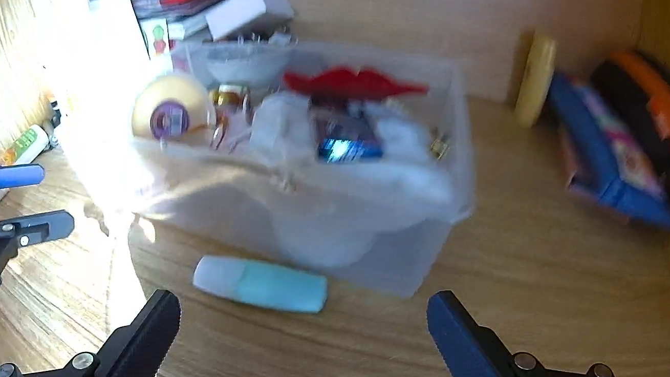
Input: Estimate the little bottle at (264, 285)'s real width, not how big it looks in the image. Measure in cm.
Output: 2.5 centimetres
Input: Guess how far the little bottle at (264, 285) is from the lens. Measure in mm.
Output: 158 millimetres
